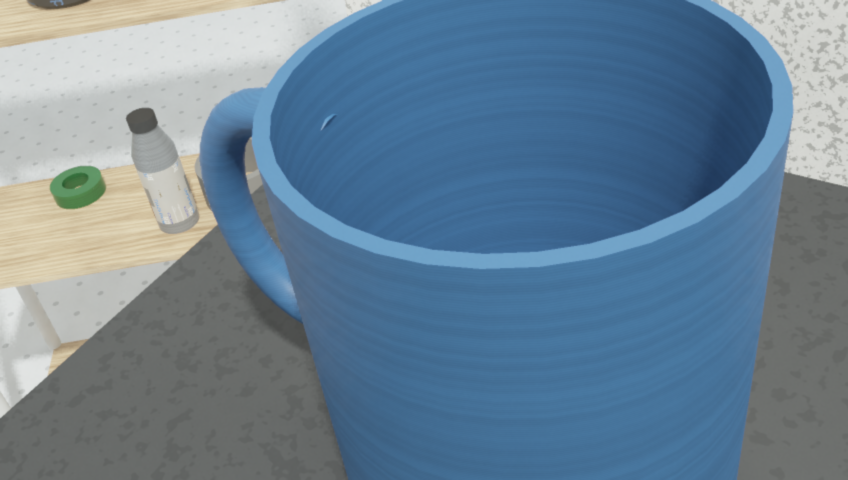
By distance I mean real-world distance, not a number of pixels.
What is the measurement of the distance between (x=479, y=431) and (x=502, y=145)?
0.085m

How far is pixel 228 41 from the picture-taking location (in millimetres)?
2016

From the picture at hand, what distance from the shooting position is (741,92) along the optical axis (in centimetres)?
17.1

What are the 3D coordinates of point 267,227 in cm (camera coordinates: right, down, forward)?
(-4.9, -0.4, 30.2)

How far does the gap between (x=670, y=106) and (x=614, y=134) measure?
0.70 inches

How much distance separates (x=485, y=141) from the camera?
219 millimetres

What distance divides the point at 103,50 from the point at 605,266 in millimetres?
2091

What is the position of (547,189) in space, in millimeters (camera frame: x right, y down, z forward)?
(29, -12, 227)

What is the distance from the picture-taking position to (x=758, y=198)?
0.140 metres

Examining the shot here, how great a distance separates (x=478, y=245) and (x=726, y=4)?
103 mm

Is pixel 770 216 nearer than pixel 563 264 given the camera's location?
No

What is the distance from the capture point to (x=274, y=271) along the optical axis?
0.231 meters

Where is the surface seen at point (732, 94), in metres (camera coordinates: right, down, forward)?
(0.056, -0.027, 0.175)

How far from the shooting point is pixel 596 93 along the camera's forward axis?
0.205m

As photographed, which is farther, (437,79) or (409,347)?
(437,79)

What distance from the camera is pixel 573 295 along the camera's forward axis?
5.20 inches

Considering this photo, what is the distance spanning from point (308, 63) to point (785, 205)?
164 mm

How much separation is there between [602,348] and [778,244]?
149 mm

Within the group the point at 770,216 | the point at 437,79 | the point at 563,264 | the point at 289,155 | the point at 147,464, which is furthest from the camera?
the point at 147,464

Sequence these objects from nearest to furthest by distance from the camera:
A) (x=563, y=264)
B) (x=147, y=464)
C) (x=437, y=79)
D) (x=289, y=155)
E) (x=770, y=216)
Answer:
(x=563, y=264) → (x=770, y=216) → (x=289, y=155) → (x=437, y=79) → (x=147, y=464)

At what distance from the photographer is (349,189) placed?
203 mm

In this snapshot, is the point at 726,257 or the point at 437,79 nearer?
the point at 726,257

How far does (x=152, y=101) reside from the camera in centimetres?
186.6
